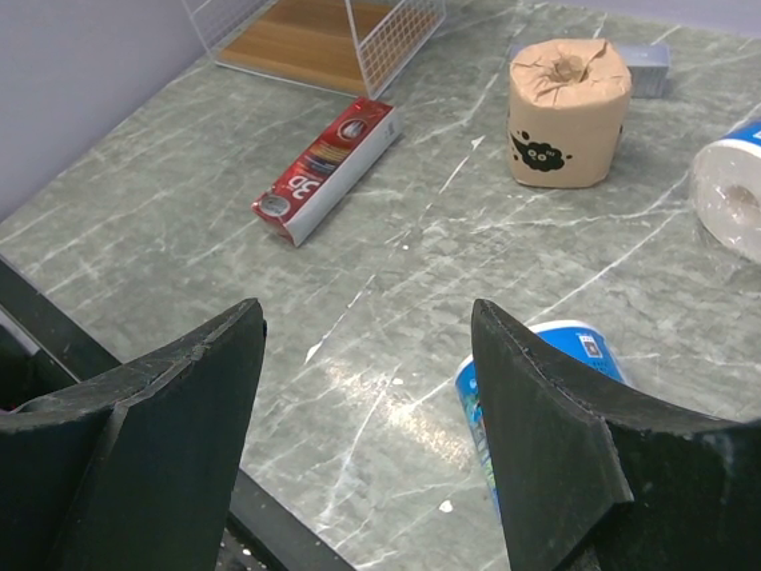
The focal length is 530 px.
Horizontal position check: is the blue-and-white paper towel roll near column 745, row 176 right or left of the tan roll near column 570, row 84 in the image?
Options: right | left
right
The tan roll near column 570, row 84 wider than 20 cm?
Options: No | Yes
No
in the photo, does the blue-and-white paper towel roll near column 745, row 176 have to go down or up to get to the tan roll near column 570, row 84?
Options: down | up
up
